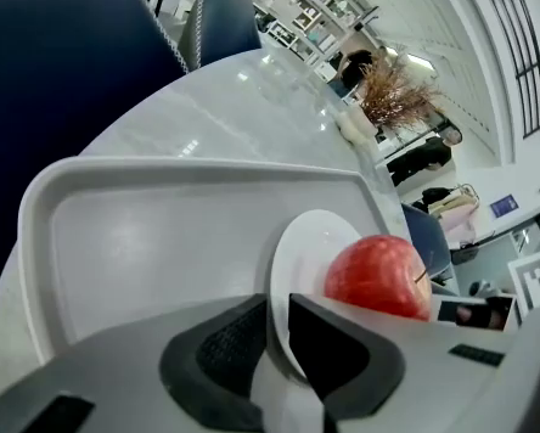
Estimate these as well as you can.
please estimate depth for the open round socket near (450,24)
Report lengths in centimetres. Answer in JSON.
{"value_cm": null}
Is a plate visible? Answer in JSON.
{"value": true}
